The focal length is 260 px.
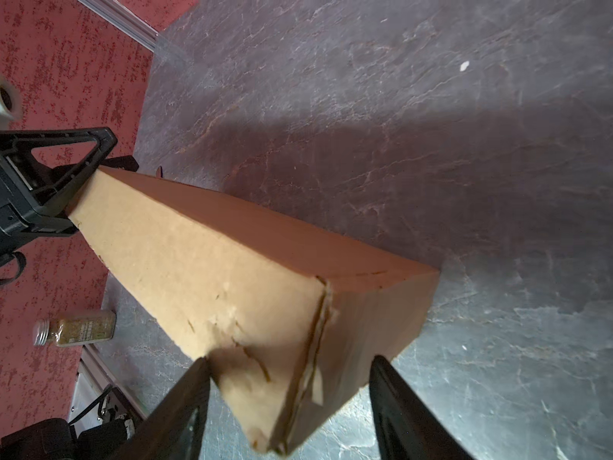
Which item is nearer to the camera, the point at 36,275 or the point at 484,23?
the point at 484,23

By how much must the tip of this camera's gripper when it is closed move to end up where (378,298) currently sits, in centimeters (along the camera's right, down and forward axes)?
(3.3, -2.6, 0.1)

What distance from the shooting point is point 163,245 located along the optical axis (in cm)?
11.9

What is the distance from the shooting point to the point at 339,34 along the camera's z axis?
11.41 inches

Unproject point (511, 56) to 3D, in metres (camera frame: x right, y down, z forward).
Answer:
(0.149, -0.118, 0.199)

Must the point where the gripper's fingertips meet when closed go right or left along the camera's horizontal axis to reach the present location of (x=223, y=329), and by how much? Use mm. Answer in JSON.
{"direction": "left", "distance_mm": 22}

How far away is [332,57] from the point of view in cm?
29.0

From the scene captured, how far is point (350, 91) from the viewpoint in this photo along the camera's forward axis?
0.271 m

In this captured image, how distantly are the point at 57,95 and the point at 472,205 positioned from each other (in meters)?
0.771

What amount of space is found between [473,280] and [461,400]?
77mm

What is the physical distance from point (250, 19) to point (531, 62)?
37.3 centimetres

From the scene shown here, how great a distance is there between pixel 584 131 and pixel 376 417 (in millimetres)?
205

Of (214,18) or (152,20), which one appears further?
(152,20)

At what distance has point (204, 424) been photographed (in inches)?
3.49

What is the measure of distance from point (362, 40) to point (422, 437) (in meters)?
0.311

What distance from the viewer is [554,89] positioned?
18.3 centimetres

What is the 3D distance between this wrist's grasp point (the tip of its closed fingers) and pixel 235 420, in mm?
260

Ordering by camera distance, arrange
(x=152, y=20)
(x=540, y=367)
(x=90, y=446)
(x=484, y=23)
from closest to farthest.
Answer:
(x=540, y=367) → (x=484, y=23) → (x=90, y=446) → (x=152, y=20)

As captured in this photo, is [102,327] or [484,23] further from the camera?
[102,327]

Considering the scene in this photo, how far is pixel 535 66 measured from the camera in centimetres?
19.0

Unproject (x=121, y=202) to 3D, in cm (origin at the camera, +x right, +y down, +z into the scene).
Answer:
(-12.1, -1.7, 15.7)

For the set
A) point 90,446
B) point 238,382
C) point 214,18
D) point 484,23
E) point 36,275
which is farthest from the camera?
point 36,275

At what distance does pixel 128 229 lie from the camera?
0.475 feet

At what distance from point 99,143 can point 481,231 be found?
1.022ft

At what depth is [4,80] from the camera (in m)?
0.211

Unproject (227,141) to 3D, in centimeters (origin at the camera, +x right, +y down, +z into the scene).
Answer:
(-12.0, -12.5, 37.7)

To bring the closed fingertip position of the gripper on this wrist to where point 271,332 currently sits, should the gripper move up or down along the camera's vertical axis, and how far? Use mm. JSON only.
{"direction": "up", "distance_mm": 20}
